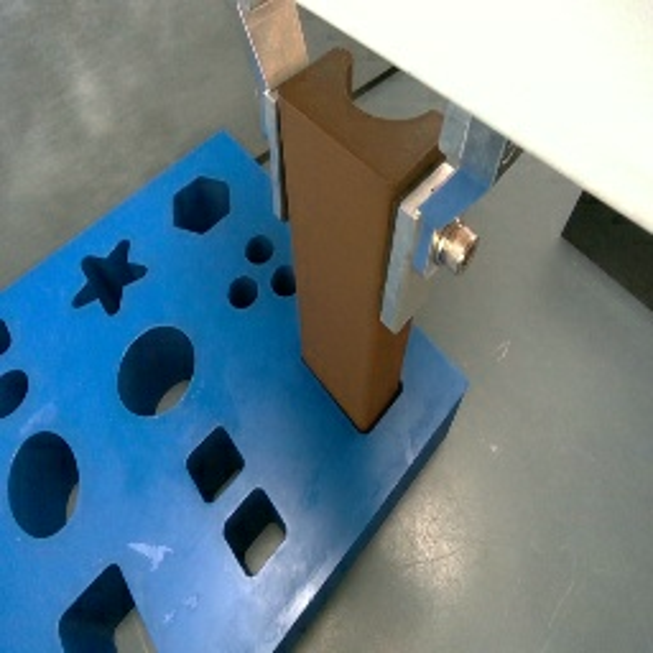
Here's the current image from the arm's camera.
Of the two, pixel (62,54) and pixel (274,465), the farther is pixel (62,54).
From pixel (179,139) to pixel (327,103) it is 240 millimetres.
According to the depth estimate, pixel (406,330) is 179 millimetres from the camera.
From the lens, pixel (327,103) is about 127 millimetres away.
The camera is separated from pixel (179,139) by 326 millimetres.
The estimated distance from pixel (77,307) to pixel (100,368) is 46 millimetres.
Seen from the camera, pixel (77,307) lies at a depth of 246 millimetres.
